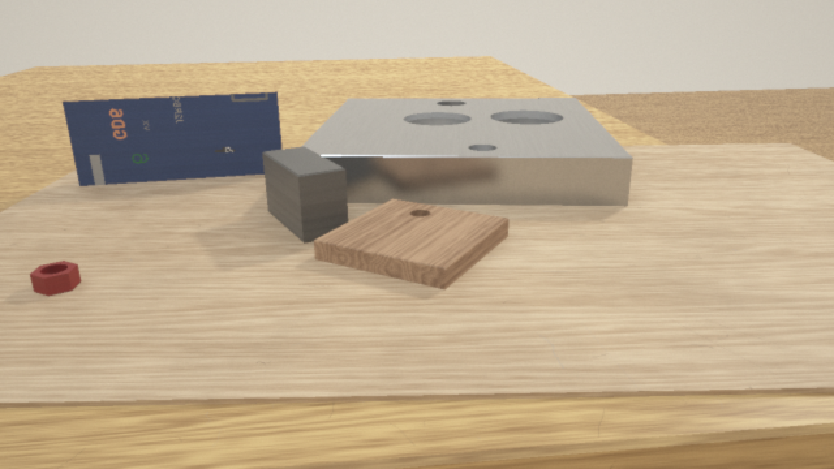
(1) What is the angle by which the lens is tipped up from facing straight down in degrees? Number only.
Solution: 69
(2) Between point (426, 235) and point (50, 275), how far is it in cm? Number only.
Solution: 16.3
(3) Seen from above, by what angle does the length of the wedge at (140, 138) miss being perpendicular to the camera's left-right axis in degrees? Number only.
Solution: 78
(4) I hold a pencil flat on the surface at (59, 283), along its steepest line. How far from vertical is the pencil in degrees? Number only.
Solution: 1
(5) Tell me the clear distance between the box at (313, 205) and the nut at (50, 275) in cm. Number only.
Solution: 10.0
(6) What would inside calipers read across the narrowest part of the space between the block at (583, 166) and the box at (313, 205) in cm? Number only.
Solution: 0.5
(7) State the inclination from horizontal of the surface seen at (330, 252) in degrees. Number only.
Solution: 89
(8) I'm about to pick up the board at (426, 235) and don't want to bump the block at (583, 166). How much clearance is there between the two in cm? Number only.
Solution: 2.0
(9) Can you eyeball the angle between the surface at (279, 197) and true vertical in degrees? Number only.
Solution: 0
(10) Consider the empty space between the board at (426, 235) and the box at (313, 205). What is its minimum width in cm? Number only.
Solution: 0.4
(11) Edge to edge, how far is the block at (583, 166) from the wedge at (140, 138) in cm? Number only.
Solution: 2.3
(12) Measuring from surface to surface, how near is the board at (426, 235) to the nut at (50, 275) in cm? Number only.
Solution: 10.2
